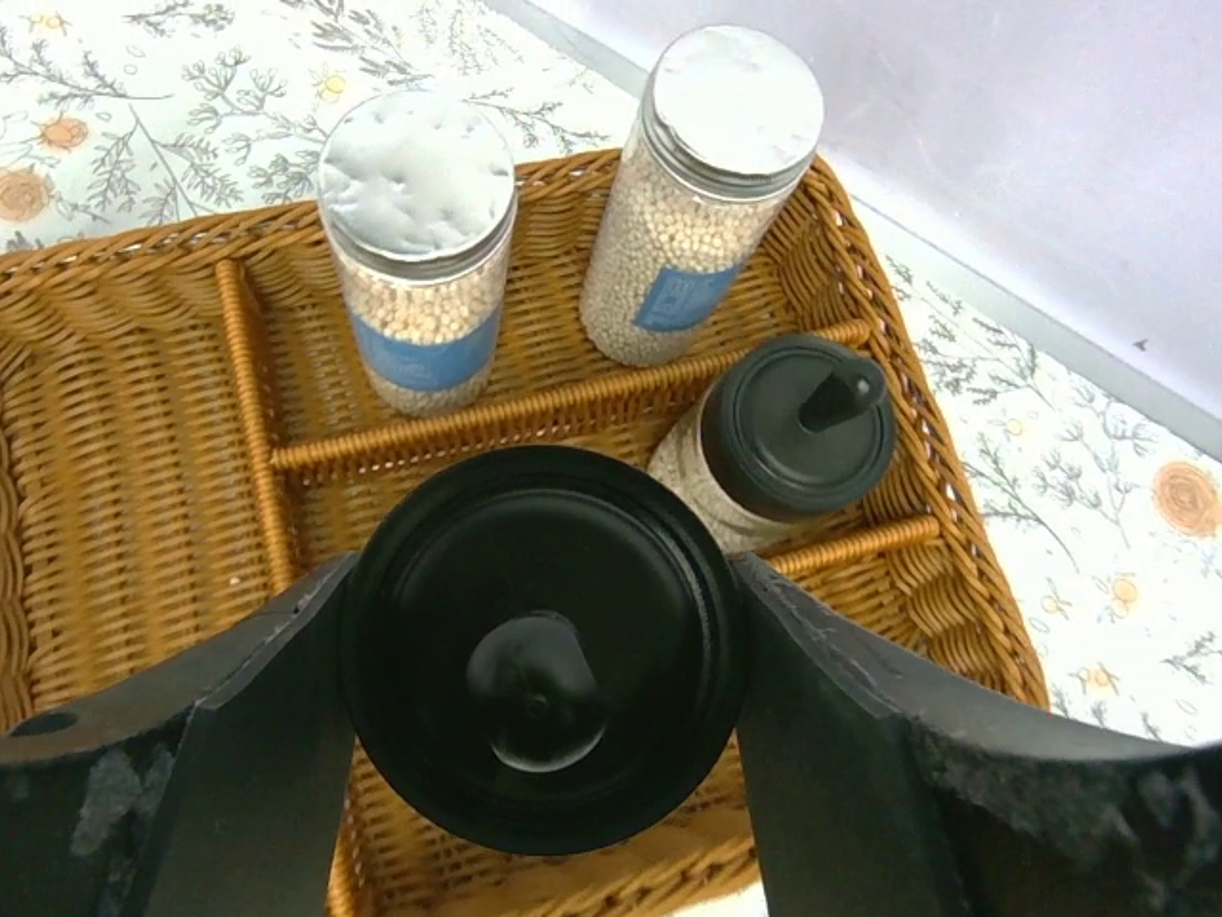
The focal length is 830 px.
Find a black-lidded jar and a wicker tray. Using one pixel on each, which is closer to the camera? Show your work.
Black-lidded jar: pixel (543, 669), depth ~ 11.8 cm
Wicker tray: pixel (79, 480), depth ~ 34.7 cm
Depths: 11.8 < 34.7
Closer: black-lidded jar
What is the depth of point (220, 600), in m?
0.343
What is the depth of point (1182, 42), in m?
0.315
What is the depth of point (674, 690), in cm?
12.2
